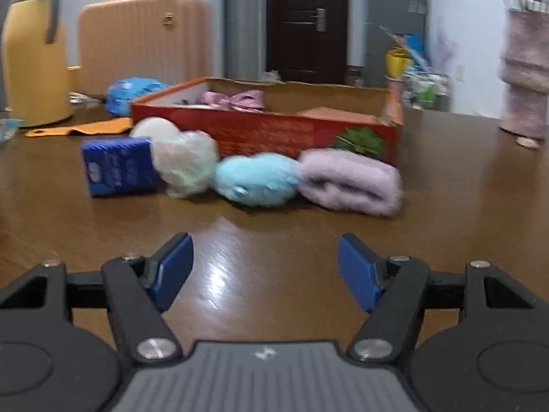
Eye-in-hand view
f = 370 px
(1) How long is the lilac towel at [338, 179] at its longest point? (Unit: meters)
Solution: 0.096m
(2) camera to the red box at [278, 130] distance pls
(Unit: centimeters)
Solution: 39.2cm
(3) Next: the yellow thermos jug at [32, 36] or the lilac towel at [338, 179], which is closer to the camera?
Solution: the lilac towel
